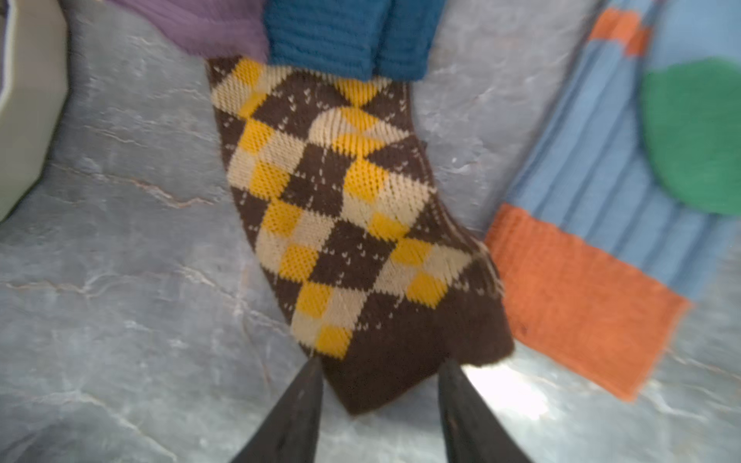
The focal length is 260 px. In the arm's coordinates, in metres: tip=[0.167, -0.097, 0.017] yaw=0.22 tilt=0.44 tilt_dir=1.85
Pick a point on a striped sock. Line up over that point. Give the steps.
Striped sock: pixel (603, 253)
Going straight down, the gripper lands at: (374, 372)
Gap right in the image ≈ 0.081 m
Gap up in the image ≈ 0.042 m
Image right, in the arm's axes = (cos(yaw), sin(yaw)) = (cos(0.22), sin(0.22)) = (0.976, 0.218)
Image up, in the arm's axes = (-sin(yaw), cos(yaw)) = (-0.218, 0.976)
Move = gap right × image right + gap up × image up = 0.081 × (0.976, 0.218) + 0.042 × (-0.218, 0.976) = (0.070, 0.059) m
Goal = tip + move = (0.167, -0.097) + (0.070, 0.059) = (0.237, -0.038) m
Distance to move = √(0.070² + 0.059²) = 0.092 m
Already lined up (within 0.02 m)? 0.092 ≥ 0.02, so no
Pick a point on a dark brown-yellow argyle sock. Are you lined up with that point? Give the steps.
Dark brown-yellow argyle sock: pixel (384, 280)
Going straight down, the gripper lands at: (374, 372)
Gap right in the image ≈ 0.003 m
Gap up in the image ≈ 0.033 m
Image right, in the arm's axes = (cos(yaw), sin(yaw)) = (cos(0.22), sin(0.22)) = (0.976, 0.218)
Image up, in the arm's axes = (-sin(yaw), cos(yaw)) = (-0.218, 0.976)
Move = gap right × image right + gap up × image up = 0.003 × (0.976, 0.218) + 0.033 × (-0.218, 0.976) = (-0.004, 0.033) m
Goal = tip + move = (0.167, -0.097) + (-0.004, 0.033) = (0.163, -0.064) m
Distance to move = √((-0.004)² + 0.033²) = 0.033 m
Lined up (within 0.02 m)? 0.033 ≥ 0.02, so no
